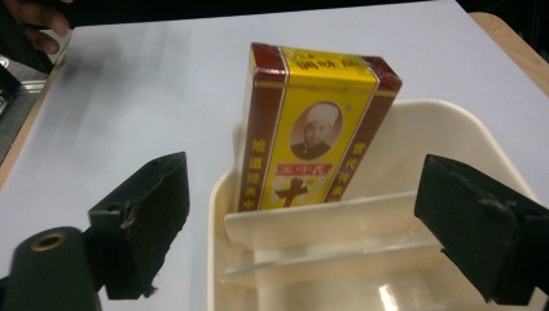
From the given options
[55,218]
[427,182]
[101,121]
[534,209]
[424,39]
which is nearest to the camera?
[534,209]

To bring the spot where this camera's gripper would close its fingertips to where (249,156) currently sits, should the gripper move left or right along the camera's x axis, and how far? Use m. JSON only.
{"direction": "left", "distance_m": 0.020}

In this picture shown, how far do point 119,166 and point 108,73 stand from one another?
12.7 centimetres

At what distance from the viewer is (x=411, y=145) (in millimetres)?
160

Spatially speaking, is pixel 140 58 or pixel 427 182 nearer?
pixel 427 182

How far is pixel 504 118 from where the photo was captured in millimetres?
258

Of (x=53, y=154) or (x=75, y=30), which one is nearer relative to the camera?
(x=53, y=154)

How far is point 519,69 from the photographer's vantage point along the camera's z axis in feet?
0.967

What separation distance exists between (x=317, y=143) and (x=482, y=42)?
0.323 meters

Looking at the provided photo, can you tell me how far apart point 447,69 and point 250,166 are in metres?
0.275

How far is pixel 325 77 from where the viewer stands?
0.334 ft

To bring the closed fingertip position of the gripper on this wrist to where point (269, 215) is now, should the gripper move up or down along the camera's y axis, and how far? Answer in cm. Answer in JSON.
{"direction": "down", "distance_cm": 2.2}

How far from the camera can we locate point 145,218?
0.068 metres

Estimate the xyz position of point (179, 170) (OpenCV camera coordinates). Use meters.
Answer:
(-0.028, 0.004, 0.084)

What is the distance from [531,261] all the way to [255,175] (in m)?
0.099

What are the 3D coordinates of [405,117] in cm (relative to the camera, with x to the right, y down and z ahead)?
(7.1, -2.1, 14.9)

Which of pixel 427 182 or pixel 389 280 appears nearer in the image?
pixel 427 182

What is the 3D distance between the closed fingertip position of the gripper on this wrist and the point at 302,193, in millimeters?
39

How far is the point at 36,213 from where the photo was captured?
0.696 feet

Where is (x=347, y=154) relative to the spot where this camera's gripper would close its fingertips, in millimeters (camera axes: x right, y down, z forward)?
(26, -9, 20)

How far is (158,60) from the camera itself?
1.022 feet

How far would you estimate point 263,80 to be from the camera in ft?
0.326

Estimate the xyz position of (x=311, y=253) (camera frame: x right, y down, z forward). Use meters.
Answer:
(0.026, 0.065, 0.189)

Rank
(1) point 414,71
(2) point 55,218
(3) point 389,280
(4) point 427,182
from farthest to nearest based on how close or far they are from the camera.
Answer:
(1) point 414,71 → (2) point 55,218 → (3) point 389,280 → (4) point 427,182

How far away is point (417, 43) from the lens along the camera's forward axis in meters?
0.322

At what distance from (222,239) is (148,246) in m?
0.096

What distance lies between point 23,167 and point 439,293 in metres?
0.330
